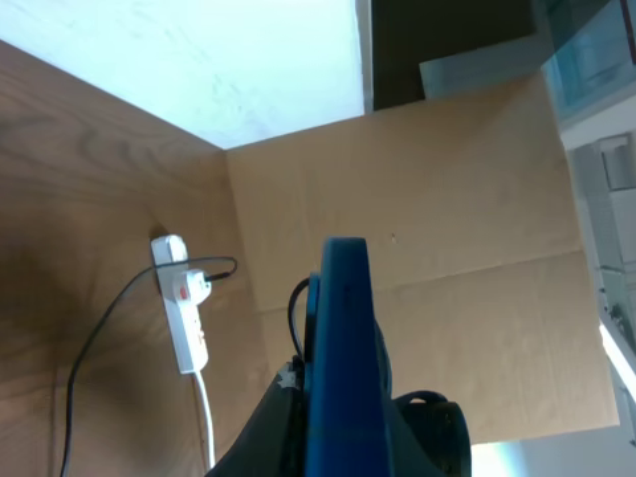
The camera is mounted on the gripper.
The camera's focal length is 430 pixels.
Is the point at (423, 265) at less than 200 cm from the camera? Yep.
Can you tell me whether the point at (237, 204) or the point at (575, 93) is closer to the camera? The point at (237, 204).
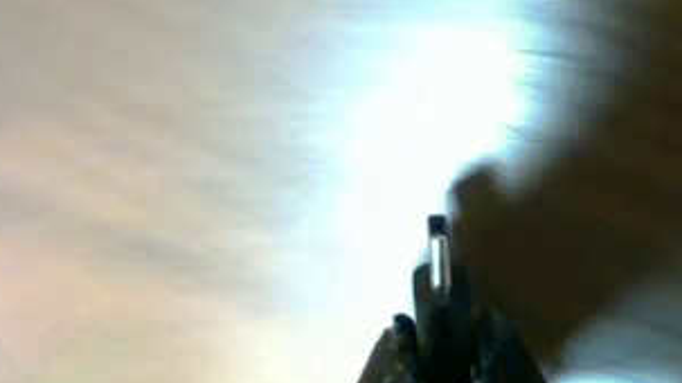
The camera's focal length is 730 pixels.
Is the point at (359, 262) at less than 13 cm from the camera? Yep.
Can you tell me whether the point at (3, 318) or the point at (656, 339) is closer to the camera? The point at (656, 339).
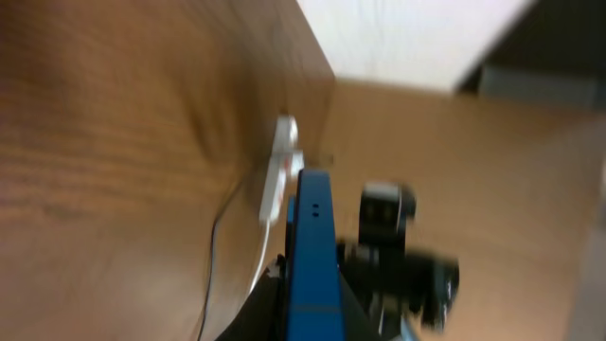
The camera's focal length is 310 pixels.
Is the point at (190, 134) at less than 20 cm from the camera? Nope.
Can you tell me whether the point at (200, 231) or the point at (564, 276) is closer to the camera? The point at (200, 231).
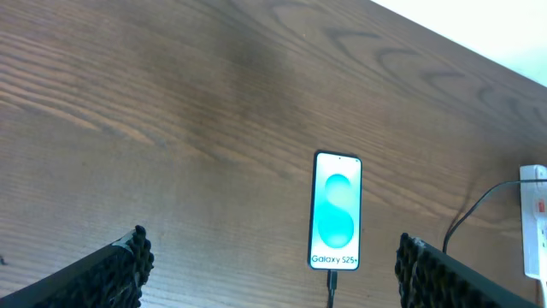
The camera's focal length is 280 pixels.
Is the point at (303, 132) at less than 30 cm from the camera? Nope.
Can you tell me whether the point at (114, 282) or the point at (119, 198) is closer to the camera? The point at (114, 282).
